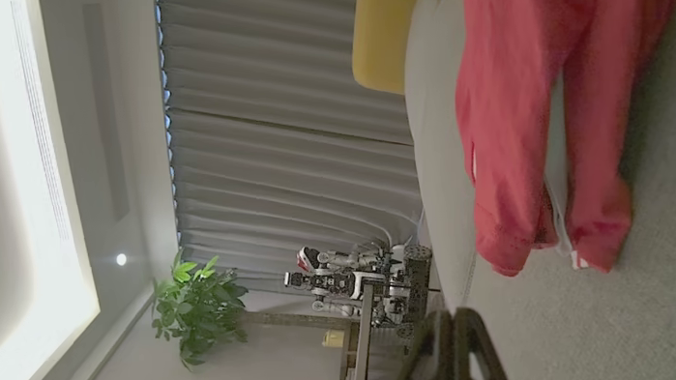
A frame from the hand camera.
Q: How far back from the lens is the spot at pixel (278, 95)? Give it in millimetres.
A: Approximately 3821 mm.
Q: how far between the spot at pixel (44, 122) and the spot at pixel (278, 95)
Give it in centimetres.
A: My estimate is 144.6 cm.
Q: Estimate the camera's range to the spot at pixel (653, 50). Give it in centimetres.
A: I'd estimate 20.0 cm.
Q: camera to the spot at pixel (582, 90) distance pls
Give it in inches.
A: It's 7.9 in away.
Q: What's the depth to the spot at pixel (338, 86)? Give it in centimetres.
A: Maybe 371.8 cm.
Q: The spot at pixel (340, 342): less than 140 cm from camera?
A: No.
